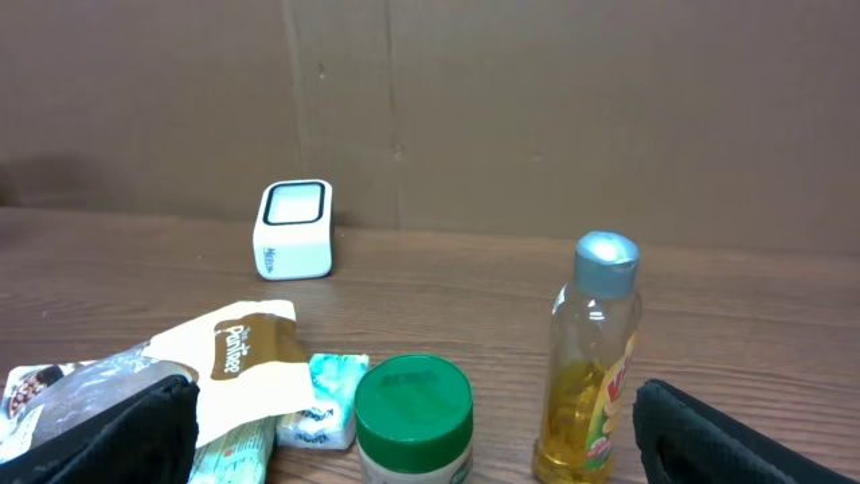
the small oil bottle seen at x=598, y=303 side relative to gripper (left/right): right
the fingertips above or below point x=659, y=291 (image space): below
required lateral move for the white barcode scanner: left
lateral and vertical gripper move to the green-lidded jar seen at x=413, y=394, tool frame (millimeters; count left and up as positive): 8, -101
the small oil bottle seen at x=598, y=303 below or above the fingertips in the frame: above
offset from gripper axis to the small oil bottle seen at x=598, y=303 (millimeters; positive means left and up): -87, -50
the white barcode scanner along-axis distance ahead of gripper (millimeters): 400
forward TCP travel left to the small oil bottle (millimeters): 117
